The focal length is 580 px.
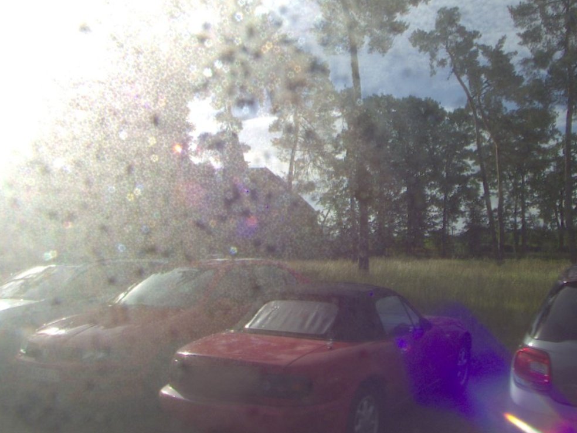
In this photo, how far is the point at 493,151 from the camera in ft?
181

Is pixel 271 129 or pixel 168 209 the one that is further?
pixel 271 129

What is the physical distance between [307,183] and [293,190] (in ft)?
9.07

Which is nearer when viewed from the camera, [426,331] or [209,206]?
[426,331]

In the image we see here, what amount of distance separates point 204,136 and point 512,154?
44.7 metres

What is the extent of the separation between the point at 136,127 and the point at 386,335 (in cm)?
1153

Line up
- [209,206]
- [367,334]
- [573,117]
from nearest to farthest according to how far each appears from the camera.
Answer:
[367,334], [209,206], [573,117]

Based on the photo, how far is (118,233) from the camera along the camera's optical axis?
96.0 ft

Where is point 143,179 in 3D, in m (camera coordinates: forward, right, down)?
(14.45, -3.56, -0.88)

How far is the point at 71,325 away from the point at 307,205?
53701mm

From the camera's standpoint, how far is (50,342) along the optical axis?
18.4ft

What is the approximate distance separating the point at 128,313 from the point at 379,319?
282cm

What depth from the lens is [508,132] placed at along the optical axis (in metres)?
48.9

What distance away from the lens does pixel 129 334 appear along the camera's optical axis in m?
5.52

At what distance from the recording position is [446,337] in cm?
554

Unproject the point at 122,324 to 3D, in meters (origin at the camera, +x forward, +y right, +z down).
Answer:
(5.73, -1.64, 1.03)

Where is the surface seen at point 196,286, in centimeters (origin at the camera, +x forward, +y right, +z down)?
(775, -123, 90)

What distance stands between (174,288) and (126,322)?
2.01 meters

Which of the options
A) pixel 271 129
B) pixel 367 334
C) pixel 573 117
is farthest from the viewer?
pixel 271 129

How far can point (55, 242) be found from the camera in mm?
67740

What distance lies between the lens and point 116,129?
13.8 m

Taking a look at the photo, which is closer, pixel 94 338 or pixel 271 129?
pixel 94 338

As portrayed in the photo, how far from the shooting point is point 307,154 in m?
63.3
